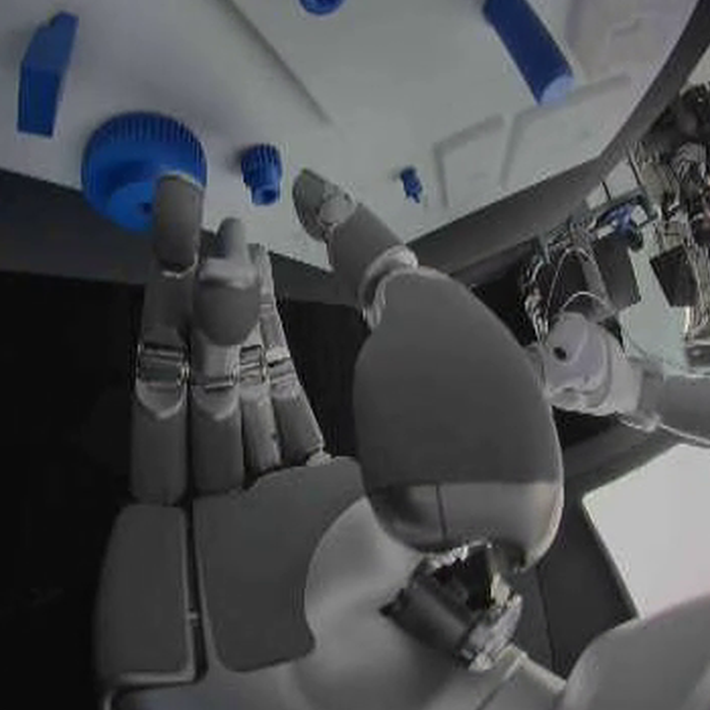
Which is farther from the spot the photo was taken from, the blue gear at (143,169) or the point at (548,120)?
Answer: the point at (548,120)
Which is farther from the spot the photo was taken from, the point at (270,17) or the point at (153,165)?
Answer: the point at (153,165)
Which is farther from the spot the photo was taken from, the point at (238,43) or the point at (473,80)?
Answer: the point at (473,80)
